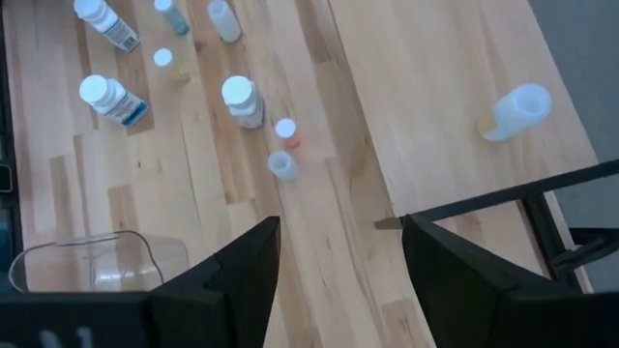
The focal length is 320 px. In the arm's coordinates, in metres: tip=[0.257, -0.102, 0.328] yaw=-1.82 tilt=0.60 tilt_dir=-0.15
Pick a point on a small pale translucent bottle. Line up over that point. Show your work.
Small pale translucent bottle: pixel (523, 107)
Where the gripper would land: (336, 246)
Error right in the picture ≈ 0.148 m
Error up in the picture ≈ 0.103 m
Picture right, in the arm's axes = (cos(yaw), sin(yaw)) = (cos(-1.82), sin(-1.82)) = (-0.247, -0.969)
Picture up, in the arm's axes = (-sin(yaw), cos(yaw)) = (0.969, -0.247)
Move = error right * picture right + error up * picture up = 0.148 * (-0.247, -0.969) + 0.103 * (0.969, -0.247) = (0.063, -0.169) m
Target = tip + move = (0.257, -0.102) + (0.063, -0.169) = (0.320, -0.271) m
Distance to move = sqrt(0.063^2 + (-0.169)^2) = 0.180 m
Lined up to begin with (within 0.02 m)? 0.180 >= 0.02, so no
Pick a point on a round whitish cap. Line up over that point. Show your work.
Round whitish cap: pixel (286, 126)
Where the gripper would land: (336, 246)
Error right in the picture ≈ -0.062 m
Error up in the picture ≈ 0.152 m
Picture right, in the arm's axes = (cos(yaw), sin(yaw)) = (cos(-1.82), sin(-1.82)) = (-0.247, -0.969)
Picture up, in the arm's axes = (-sin(yaw), cos(yaw)) = (0.969, -0.247)
Move = error right * picture right + error up * picture up = -0.062 * (-0.247, -0.969) + 0.152 * (0.969, -0.247) = (0.163, 0.023) m
Target = tip + move = (0.257, -0.102) + (0.163, 0.023) = (0.420, -0.079) m
Distance to move = sqrt(0.163^2 + 0.023^2) = 0.165 m
Lined up to begin with (within 0.02 m)? 0.165 >= 0.02, so no
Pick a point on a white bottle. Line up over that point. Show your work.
White bottle: pixel (103, 93)
Where the gripper would land: (336, 246)
Error right in the picture ≈ -0.304 m
Error up in the picture ≈ 0.196 m
Picture right, in the arm's axes = (cos(yaw), sin(yaw)) = (cos(-1.82), sin(-1.82)) = (-0.247, -0.969)
Picture up, in the arm's axes = (-sin(yaw), cos(yaw)) = (0.969, -0.247)
Move = error right * picture right + error up * picture up = -0.304 * (-0.247, -0.969) + 0.196 * (0.969, -0.247) = (0.265, 0.246) m
Target = tip + move = (0.257, -0.102) + (0.265, 0.246) = (0.522, 0.144) m
Distance to move = sqrt(0.265^2 + 0.246^2) = 0.362 m
Lined up to begin with (within 0.02 m)? 0.362 >= 0.02, so no
